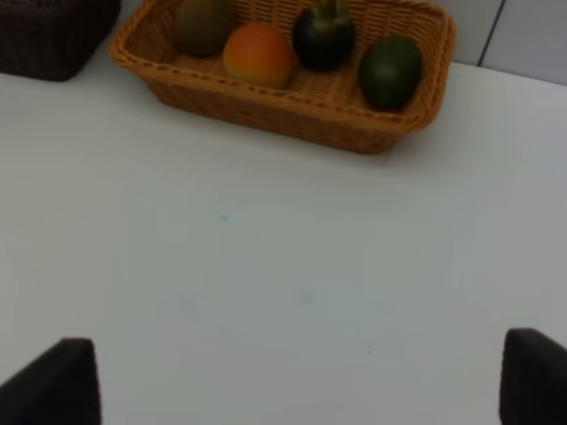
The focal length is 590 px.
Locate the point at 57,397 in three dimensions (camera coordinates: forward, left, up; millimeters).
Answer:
(110, 42, -34)

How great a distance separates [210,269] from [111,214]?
101 mm

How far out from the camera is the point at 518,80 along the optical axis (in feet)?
2.104

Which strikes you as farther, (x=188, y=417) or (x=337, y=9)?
(x=337, y=9)

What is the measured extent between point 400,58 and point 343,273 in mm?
207

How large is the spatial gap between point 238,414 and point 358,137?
0.257 m

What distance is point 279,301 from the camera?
0.450m

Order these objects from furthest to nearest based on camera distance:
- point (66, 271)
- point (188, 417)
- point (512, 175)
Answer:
point (512, 175) > point (66, 271) > point (188, 417)

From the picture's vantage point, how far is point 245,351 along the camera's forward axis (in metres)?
0.422

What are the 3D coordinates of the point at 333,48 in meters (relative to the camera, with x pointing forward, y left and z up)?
(0.570, -0.048, 0.158)

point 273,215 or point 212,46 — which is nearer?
point 273,215

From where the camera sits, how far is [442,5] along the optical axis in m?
0.610

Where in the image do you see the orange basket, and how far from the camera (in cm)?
[261,107], 51.8 cm

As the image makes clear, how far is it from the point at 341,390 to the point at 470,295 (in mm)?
132

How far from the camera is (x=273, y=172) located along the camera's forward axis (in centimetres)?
53.6

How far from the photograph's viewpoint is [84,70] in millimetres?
619

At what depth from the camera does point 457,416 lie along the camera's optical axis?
1.309 feet

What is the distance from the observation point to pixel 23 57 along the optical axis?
1.820 ft
